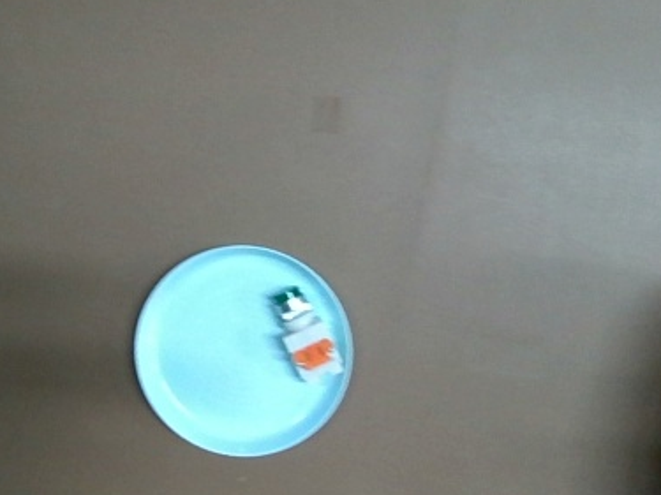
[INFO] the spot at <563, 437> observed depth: 24 in
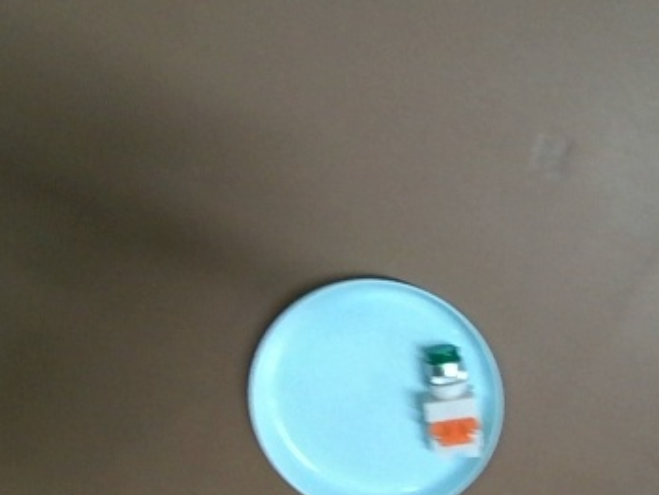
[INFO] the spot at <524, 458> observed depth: 21 in
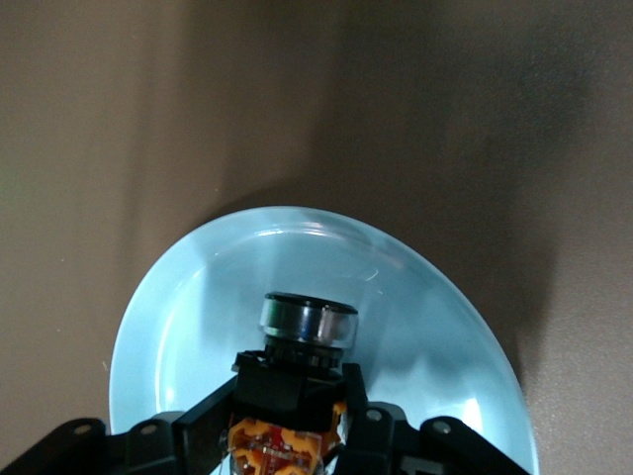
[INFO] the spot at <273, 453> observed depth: 5 in
